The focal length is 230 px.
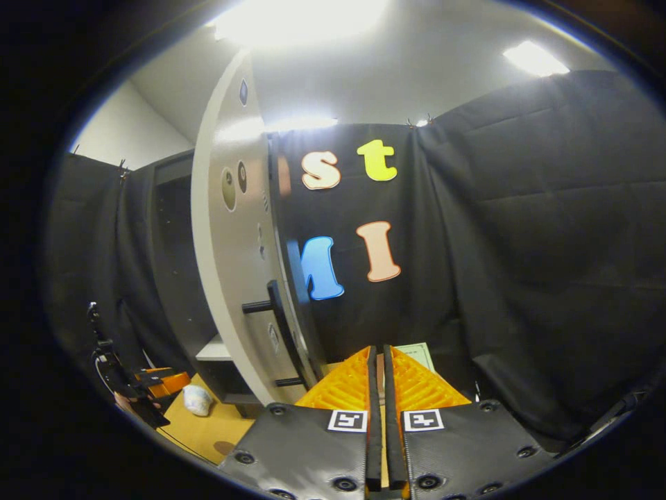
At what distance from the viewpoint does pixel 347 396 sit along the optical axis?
0.256 feet

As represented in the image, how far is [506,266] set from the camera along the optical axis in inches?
26.54

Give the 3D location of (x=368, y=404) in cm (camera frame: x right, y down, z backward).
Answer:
(1.1, 7.1, -7.0)

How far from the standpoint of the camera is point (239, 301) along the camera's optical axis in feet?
0.548

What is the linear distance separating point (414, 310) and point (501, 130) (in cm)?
109.5

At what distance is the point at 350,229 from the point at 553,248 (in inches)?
34.13

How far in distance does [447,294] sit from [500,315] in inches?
12.58

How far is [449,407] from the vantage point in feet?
0.180

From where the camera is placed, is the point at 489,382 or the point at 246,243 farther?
the point at 489,382

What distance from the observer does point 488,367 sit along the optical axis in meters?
0.684

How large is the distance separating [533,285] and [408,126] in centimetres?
125.7

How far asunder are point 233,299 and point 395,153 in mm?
1257

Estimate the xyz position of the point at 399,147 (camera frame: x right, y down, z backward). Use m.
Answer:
(0.364, -0.688, -1.136)

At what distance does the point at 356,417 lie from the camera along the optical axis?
0.059 m

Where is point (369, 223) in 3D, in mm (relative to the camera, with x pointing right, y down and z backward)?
(175, -148, -1065)

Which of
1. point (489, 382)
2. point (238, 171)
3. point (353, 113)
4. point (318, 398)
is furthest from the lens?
point (353, 113)

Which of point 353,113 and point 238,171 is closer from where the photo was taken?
point 238,171

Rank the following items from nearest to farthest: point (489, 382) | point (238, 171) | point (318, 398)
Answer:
1. point (318, 398)
2. point (238, 171)
3. point (489, 382)

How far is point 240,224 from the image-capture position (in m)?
0.218

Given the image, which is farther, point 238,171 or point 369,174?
point 369,174

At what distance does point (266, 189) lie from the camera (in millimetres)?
434

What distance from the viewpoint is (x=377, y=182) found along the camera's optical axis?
1.098 m

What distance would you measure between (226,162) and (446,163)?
1.073 metres
